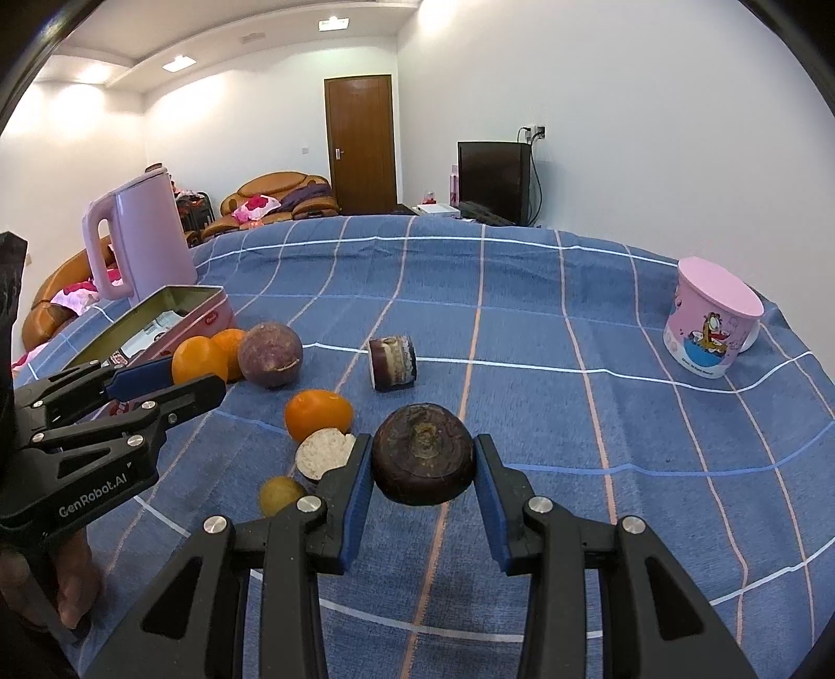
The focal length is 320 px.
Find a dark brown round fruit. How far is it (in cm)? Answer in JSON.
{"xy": [421, 448], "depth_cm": 10.6}
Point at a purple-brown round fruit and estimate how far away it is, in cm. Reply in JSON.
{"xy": [271, 352], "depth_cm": 20.1}
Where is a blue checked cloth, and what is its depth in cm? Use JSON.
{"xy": [535, 331], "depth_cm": 27.2}
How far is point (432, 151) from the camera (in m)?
2.597
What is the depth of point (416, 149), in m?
3.000
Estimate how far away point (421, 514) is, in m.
0.144
